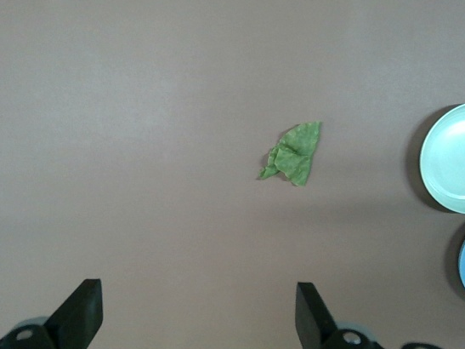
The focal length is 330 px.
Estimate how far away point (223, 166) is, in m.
0.607
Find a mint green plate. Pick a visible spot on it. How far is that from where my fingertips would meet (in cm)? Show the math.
Where the fingertips would meet: pixel (199, 298), depth: about 16.4 cm
Mint green plate: pixel (454, 155), depth: about 57.7 cm
Ahead = object depth - fingertip depth = 57.7 - 16.4 = 41.3 cm
Right of the fingertips: about 42.4 cm
Down from the fingertips: about -9.5 cm
Straight-line distance = sqrt(ahead^2 + right^2 + down^2) = sqrt(41.3^2 + 42.4^2 + (-9.5)^2) = 59.9 cm
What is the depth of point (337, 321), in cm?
64.2
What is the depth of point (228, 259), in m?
0.632
